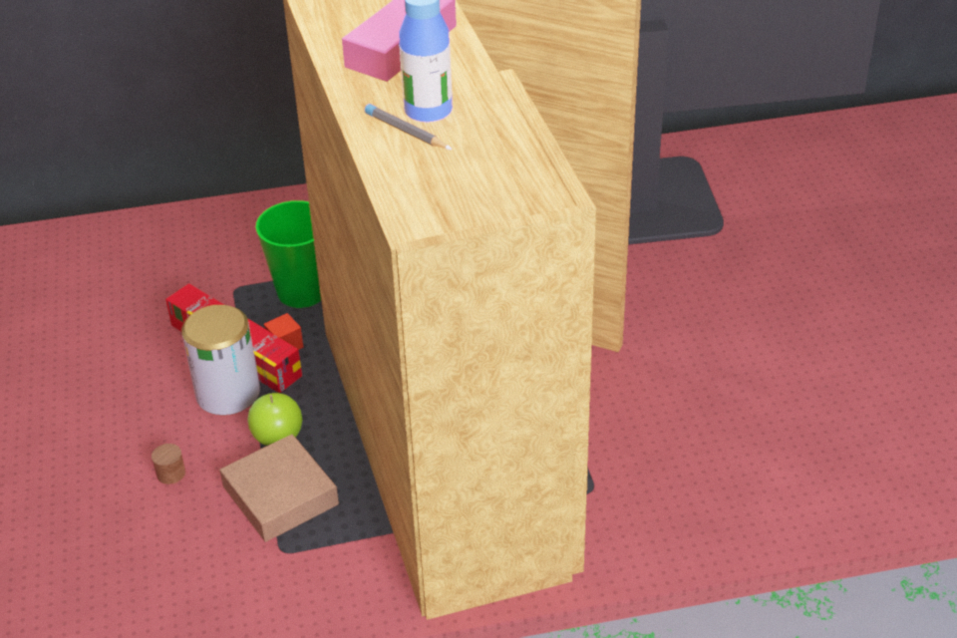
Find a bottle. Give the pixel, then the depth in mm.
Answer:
[425, 62], 1258 mm

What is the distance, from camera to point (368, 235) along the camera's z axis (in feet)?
4.177

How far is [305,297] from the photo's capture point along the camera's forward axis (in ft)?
5.978

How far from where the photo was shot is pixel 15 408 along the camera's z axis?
5.634 ft

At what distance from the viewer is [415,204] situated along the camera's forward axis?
121.0 cm

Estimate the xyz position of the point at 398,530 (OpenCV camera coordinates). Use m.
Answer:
(-0.082, 0.216, 1.519)

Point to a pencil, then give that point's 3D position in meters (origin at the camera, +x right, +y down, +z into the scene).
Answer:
(404, 127), at (-0.064, -0.165, 1.280)

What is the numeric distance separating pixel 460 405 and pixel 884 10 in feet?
3.835

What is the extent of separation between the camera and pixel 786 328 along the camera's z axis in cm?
178.5

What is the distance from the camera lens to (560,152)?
4.132ft

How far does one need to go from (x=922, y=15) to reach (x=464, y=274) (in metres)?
1.241

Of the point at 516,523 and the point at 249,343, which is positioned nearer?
the point at 516,523

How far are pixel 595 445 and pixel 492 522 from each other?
27.0 centimetres

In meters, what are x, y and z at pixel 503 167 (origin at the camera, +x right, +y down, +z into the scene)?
(0.021, -0.126, 1.245)

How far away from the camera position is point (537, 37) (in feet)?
4.989

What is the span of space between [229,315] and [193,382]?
90mm

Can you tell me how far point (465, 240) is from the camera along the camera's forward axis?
46.35 inches

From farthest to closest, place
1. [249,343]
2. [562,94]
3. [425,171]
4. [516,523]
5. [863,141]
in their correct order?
[863,141] > [249,343] > [562,94] > [516,523] > [425,171]

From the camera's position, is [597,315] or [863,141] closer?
[597,315]
